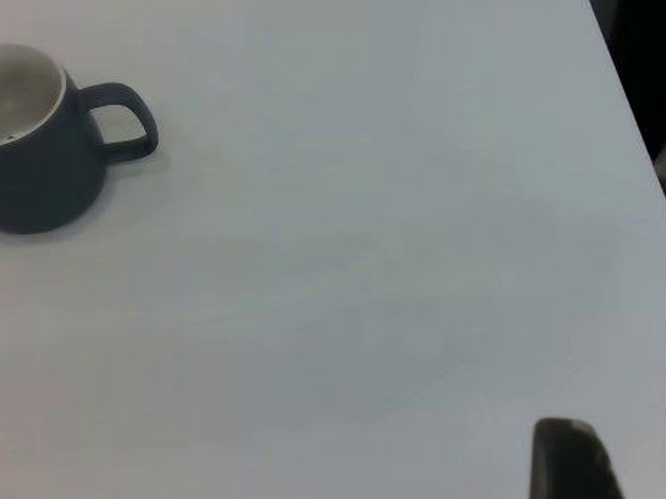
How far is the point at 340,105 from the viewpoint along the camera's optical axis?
615 millimetres

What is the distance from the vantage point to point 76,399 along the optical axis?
504 mm

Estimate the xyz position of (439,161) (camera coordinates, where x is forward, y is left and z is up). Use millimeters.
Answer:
(590, -72, 60)

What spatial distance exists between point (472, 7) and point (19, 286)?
15.02 inches

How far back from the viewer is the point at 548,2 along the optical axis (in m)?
0.67

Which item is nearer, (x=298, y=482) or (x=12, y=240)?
(x=298, y=482)

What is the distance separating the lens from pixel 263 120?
1.994 ft

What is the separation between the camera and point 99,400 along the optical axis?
504 millimetres

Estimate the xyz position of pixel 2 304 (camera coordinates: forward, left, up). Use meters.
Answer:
(0.535, 0.197, -0.033)

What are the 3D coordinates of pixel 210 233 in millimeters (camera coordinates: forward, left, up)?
(561, 78, 10)

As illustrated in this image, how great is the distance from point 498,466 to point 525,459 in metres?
0.02

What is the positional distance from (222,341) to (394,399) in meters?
0.11

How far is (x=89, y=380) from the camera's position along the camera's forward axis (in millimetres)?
510

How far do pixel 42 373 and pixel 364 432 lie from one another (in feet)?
0.62

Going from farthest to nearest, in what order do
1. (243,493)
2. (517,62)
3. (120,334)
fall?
1. (517,62)
2. (120,334)
3. (243,493)

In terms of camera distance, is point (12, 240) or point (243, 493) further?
point (12, 240)

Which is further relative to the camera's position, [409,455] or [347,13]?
[347,13]

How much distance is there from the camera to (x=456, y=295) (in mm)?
537

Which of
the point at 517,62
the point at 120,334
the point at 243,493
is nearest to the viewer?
the point at 243,493

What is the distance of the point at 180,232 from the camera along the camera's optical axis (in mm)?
561

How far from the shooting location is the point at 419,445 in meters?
0.49

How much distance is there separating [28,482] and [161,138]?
0.780 feet

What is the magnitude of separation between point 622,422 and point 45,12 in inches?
19.45
